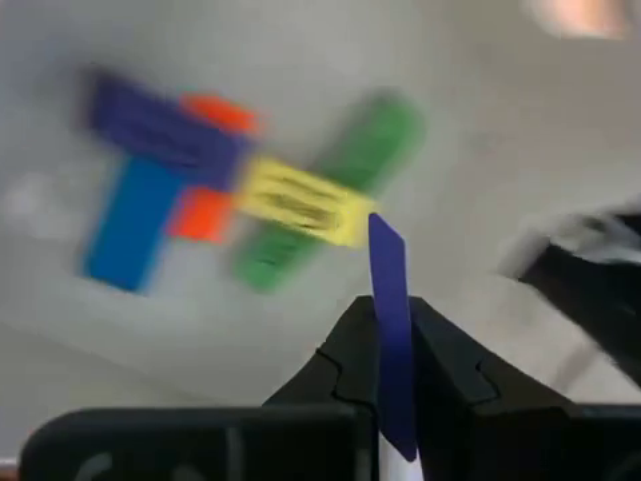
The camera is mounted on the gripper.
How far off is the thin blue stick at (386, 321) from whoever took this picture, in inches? It's roughly 3.4 inches from the lens.
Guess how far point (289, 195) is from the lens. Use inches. Roughly 6.8 inches.
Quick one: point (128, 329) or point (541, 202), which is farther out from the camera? The farther one is point (541, 202).
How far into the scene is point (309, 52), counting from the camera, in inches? 6.2 inches, roughly.
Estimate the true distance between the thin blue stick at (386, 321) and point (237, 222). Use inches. Around 4.0 inches.
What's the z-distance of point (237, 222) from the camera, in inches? Maybe 6.8 inches.
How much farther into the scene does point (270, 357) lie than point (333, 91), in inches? My estimate is 1.4 inches.
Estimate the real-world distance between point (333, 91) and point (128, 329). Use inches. That's roughly 4.9 inches.
